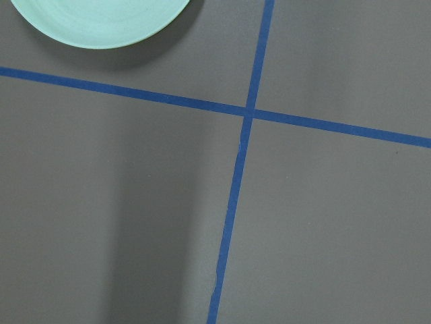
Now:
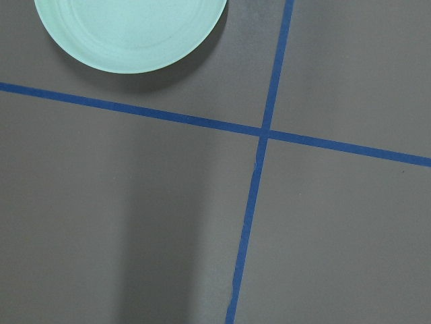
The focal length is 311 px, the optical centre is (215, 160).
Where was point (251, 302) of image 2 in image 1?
[236, 289]
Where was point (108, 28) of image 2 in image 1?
[80, 0]
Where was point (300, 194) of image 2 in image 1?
[287, 177]
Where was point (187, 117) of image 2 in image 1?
[167, 97]
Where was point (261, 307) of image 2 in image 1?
[247, 295]
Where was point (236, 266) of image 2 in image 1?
[220, 253]
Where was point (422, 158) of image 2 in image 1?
[417, 137]
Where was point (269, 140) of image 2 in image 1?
[253, 120]
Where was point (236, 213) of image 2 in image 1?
[219, 198]
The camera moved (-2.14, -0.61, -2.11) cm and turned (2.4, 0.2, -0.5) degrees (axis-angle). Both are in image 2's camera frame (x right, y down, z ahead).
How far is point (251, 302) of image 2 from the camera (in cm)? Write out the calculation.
Same point in image 1: (236, 289)
Lens distortion: small
With the camera's turn undone = (236, 289) rotated by (-2.4, -0.2, 0.5) degrees = (234, 305)
Disparity in x = 234 - 251 = -17 px
Pixels from centre = 234 - 215 = 19 px
Depth = (focal length * move right - pixels from centre * move ahead) / disparity = (311 * (-2.14) - 19 * (-2.11)) / (-17) = (-665.54 - (-40.09)) / (-17) = -625.45 / (-17) = 36.8 cm
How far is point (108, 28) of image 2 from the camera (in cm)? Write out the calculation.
Same point in image 1: (80, 0)
Lens distortion: small
With the camera's turn undone = (80, 0) rotated by (-2.4, -0.2, 0.5) degrees = (83, 15)
Disparity in x = 83 - 108 = -25 px
Pixels from centre = 83 - 215 = -132 px
Depth = (focal length * move right - pixels from centre * move ahead) / disparity = (311 * (-2.14) - (-132) * (-2.11)) / (-25) = (-665.54 - 278.52) / (-25) = -944.06 / (-25) = 37.8 cm
